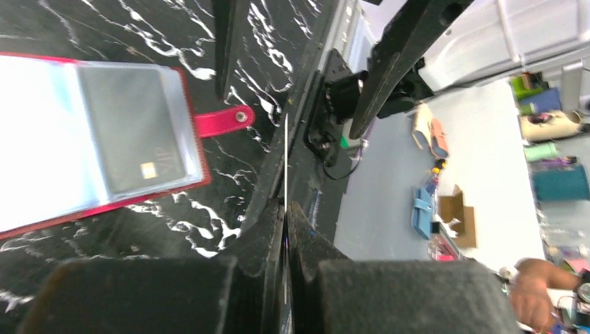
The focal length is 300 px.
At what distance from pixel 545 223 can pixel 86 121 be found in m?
2.66

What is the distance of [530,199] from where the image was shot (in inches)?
80.56

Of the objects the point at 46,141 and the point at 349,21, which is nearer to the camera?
the point at 46,141

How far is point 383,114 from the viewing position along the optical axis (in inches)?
15.68

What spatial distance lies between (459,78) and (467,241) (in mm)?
2073

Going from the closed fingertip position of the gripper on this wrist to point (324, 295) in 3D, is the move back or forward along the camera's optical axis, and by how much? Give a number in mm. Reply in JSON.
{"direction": "back", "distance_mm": 118}

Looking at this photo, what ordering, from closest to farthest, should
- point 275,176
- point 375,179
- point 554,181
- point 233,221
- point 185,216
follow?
point 185,216, point 233,221, point 275,176, point 375,179, point 554,181

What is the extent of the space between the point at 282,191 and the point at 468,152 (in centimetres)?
258.9

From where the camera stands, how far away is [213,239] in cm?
26.7

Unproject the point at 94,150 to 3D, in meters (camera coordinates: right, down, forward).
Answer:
(-0.126, -0.012, 0.193)

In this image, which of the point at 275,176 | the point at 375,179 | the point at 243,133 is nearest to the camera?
the point at 243,133

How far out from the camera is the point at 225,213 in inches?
11.07

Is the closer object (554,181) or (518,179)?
(554,181)

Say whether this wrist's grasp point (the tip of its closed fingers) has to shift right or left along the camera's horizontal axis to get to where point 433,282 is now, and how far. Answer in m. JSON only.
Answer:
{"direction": "right", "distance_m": 0.018}

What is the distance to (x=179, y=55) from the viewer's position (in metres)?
0.27

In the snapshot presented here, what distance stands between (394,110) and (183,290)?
1.303 ft

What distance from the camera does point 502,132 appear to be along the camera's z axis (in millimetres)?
2400

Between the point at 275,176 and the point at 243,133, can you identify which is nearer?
the point at 243,133

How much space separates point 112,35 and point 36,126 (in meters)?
0.10

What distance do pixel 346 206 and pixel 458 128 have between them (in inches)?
103.39

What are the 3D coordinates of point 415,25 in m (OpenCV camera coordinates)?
(0.059, -0.068, 0.141)

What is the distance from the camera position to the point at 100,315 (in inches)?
1.18

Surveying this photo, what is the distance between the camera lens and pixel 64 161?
18.0cm

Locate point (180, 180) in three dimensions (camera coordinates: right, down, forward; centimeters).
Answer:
(-8.3, 0.8, 22.9)

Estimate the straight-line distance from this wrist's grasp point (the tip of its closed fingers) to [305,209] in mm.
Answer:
232

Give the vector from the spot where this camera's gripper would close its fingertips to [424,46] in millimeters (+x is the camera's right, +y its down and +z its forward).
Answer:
(69, -78, -3)

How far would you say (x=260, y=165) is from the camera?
1.077ft
